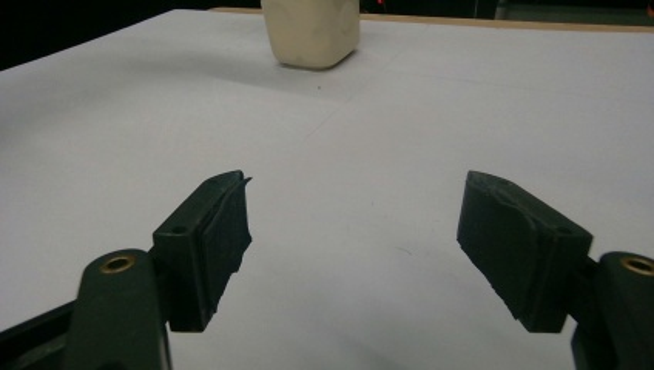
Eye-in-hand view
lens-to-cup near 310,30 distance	31.3 cm
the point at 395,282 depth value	15.6 cm
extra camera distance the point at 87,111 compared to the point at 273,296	17.5 cm
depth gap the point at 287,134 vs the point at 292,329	11.6 cm
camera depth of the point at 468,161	21.4 cm
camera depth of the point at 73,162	26.3 cm
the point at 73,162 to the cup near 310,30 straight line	23.0 cm
